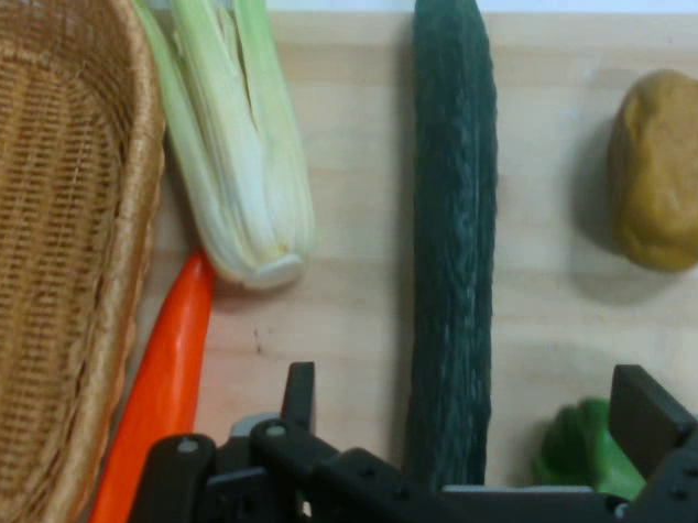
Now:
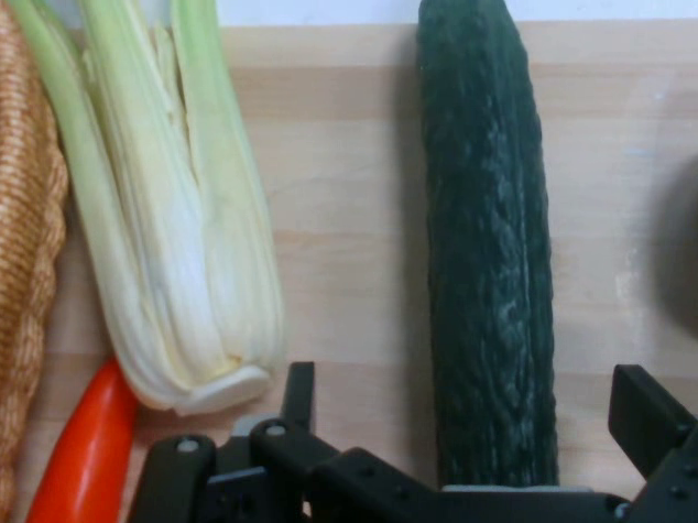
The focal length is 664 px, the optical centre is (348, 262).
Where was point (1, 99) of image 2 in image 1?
[136, 71]
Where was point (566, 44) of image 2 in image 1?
[524, 31]
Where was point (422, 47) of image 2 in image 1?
[416, 35]
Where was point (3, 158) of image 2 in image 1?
[141, 110]
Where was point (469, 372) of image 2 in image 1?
[436, 259]
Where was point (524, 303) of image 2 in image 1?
[474, 215]
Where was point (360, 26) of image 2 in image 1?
[373, 13]
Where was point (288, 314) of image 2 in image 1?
[317, 224]
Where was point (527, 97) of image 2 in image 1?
[487, 74]
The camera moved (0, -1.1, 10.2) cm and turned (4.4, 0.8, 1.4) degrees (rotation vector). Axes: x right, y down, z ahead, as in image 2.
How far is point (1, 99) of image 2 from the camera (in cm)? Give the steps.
Same point in image 1: (136, 71)
Lens distortion: small
With the camera's turn undone = (136, 71) rotated by (-4.4, -0.8, -1.4) degrees = (126, 130)
Shift in x = 126 - 1 = 125 px
Pixels from centre = 126 - 348 = -222 px
Depth = (focal length * move right - pixels from centre * move ahead) / shift = (664 * 0 - (-222) * 10.2) / 125 = (0 - (-2264.4)) / 125 = 2264.4 / 125 = 18.1 cm
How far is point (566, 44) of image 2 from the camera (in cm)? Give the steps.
Same point in image 1: (524, 31)
Lens distortion: small
With the camera's turn undone = (524, 31) rotated by (-4.4, -0.8, -1.4) degrees = (505, 84)
Shift in x = 505 - 566 = -61 px
Pixels from centre = 505 - 348 = 157 px
Depth = (focal length * move right - pixels from centre * move ahead) / shift = (664 * 0 - 157 * 10.2) / (-61) = (0 - 1601.4) / (-61) = -1601.4 / (-61) = 26.3 cm
